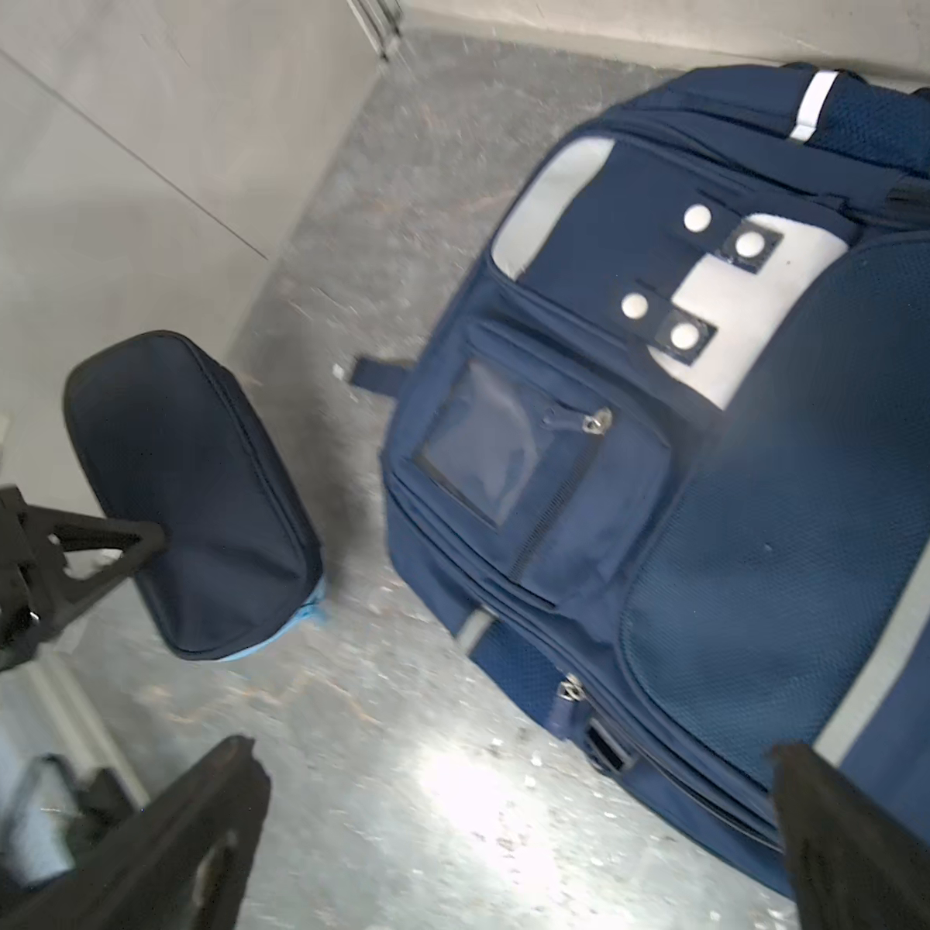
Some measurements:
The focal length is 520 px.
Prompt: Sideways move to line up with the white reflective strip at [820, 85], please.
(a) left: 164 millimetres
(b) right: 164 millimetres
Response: b

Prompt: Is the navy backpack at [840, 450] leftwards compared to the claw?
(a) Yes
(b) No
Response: b

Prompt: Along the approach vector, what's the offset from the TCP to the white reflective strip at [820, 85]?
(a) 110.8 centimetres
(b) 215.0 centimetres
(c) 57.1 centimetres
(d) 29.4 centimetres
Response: d

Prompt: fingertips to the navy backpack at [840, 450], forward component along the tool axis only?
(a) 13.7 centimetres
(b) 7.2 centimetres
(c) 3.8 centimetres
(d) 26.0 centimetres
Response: a

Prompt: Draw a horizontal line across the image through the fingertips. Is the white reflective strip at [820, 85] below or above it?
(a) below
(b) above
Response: b

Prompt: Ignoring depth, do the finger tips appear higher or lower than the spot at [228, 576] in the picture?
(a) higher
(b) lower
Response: b

